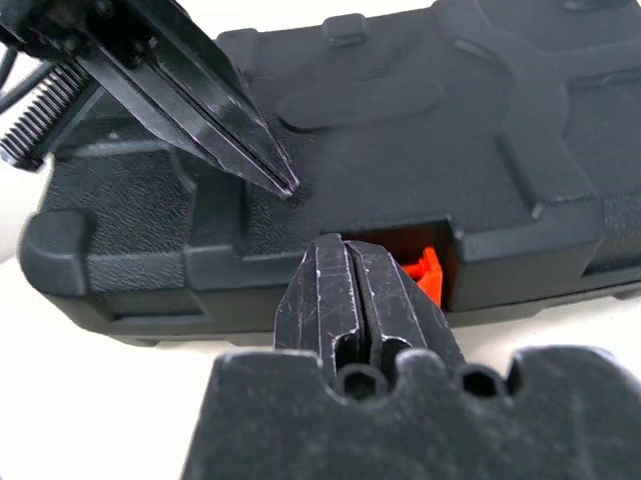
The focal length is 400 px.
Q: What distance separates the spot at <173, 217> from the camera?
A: 13.0 centimeters
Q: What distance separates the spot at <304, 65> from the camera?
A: 17.9 centimeters
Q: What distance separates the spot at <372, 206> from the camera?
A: 12.4 centimeters
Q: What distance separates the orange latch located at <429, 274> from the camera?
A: 11.9 centimeters
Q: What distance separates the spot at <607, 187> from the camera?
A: 11.9 centimeters
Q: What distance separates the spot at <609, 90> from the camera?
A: 14.3 centimeters
